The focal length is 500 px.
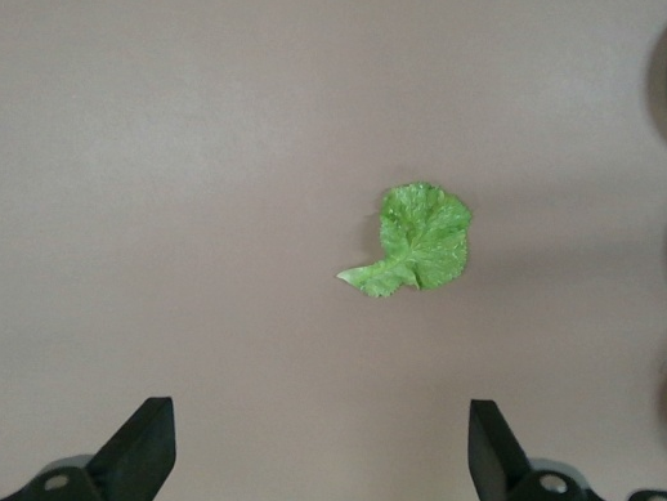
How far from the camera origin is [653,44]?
0.555m

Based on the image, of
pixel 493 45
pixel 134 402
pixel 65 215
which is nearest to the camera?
pixel 493 45

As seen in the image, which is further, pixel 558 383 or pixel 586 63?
pixel 558 383

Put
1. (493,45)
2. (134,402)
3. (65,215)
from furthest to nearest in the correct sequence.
(134,402)
(65,215)
(493,45)

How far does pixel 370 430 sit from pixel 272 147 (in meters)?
0.373

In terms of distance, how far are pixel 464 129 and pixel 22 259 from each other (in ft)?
1.790

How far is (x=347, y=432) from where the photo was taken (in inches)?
25.11

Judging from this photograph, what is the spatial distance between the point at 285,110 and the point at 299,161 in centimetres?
6.1

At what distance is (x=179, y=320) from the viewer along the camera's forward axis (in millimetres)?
616

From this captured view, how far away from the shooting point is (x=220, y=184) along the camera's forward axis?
23.14 inches

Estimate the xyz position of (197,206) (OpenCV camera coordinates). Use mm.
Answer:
(-159, -52, 592)

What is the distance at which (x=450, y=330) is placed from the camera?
61.4 centimetres

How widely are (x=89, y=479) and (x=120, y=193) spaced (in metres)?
0.527

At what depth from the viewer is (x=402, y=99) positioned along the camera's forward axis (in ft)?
1.867

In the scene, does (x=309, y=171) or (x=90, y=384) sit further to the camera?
(x=90, y=384)

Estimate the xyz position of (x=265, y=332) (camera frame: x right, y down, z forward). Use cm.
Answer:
(-8.2, 10.1, 61.7)

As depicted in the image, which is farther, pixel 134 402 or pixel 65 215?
pixel 134 402

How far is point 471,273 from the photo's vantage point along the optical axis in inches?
23.72

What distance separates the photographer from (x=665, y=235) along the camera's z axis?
1.938 ft

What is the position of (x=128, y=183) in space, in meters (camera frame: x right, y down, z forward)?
(-0.239, -0.078, 0.589)

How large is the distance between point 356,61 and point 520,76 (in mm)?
191

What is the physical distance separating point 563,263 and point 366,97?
1.021ft

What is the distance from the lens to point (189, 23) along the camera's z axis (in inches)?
21.97
